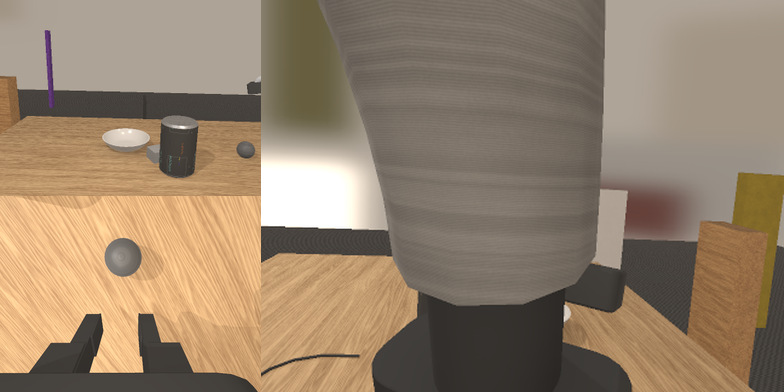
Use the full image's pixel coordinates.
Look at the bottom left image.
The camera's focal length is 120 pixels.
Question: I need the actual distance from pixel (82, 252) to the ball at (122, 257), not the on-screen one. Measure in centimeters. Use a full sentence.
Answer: The 3D distance between pixel (82, 252) and the ball at (122, 257) comes to 6.8 centimeters.

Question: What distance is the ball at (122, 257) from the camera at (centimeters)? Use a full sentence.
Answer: Relative to the camera, the ball at (122, 257) sits at a depth of 11.1 centimeters.

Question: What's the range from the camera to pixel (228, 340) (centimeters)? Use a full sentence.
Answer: The camera sees pixel (228, 340) at a depth of 16.8 centimeters.

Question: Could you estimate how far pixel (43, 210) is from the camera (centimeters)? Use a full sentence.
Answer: The z-distance from the camera to pixel (43, 210) is 14.1 centimeters.

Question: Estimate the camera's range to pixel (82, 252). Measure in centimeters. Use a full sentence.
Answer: The estimated depth of pixel (82, 252) from the camera is 15.0 centimeters.

